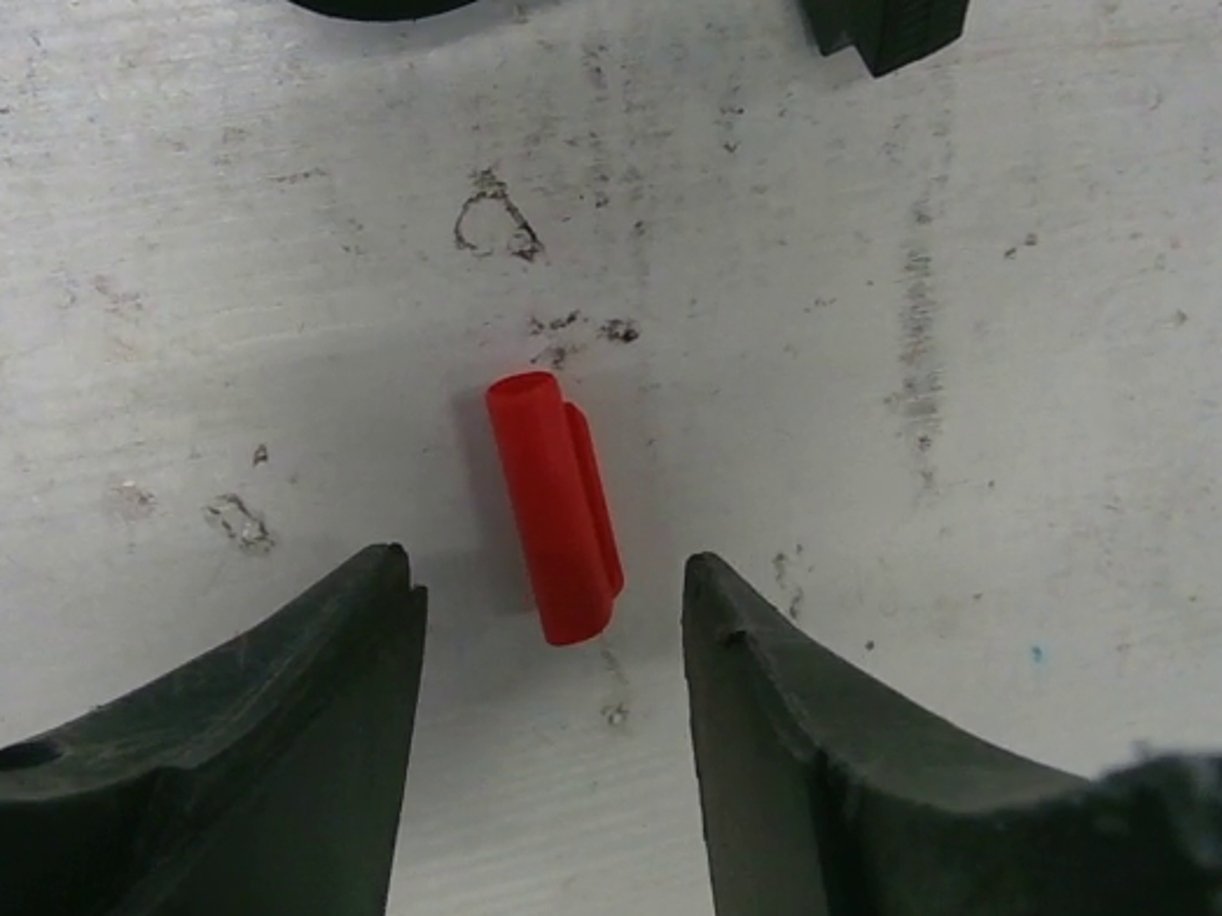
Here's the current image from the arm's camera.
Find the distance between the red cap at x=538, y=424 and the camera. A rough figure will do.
15 cm

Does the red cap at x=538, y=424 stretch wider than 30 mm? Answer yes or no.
No

